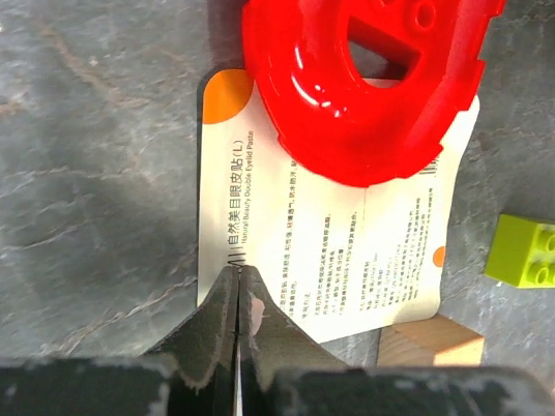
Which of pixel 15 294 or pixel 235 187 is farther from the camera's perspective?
pixel 235 187

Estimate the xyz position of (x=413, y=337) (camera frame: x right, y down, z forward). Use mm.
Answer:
(56, 54, 188)

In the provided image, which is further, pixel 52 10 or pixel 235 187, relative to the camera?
pixel 235 187

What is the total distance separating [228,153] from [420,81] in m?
0.06

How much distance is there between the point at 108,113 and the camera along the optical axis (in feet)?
0.39

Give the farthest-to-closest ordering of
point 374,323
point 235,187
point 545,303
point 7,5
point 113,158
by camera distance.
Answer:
point 545,303
point 374,323
point 235,187
point 113,158
point 7,5

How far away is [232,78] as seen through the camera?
0.13m

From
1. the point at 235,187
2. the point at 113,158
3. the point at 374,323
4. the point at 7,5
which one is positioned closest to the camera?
the point at 7,5

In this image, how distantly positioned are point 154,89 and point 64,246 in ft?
0.17

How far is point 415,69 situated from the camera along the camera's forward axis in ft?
0.45

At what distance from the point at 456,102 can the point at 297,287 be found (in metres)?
0.08

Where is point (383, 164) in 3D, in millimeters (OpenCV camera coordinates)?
(32, -13, 140)

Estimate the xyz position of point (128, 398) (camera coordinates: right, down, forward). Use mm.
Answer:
(-11, 14, 31)

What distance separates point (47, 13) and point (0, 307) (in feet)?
0.25

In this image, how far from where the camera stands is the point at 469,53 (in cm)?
13.9

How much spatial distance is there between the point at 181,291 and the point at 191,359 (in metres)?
0.07

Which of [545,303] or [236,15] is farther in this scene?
[545,303]

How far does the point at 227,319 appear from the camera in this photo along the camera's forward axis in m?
0.10

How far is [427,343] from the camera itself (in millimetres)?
184

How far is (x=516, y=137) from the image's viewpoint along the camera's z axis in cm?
21.8

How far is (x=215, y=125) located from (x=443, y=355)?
0.12 m

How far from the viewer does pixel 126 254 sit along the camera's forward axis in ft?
0.43

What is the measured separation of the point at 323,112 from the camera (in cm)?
13.1
